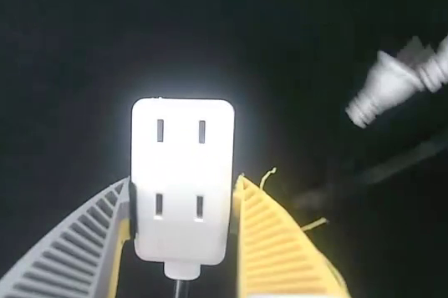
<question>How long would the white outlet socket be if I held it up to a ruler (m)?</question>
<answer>0.062 m</answer>
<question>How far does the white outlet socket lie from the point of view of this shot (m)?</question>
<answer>0.123 m</answer>
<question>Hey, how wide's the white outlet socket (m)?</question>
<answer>0.033 m</answer>
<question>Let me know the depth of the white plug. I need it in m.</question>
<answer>0.206 m</answer>
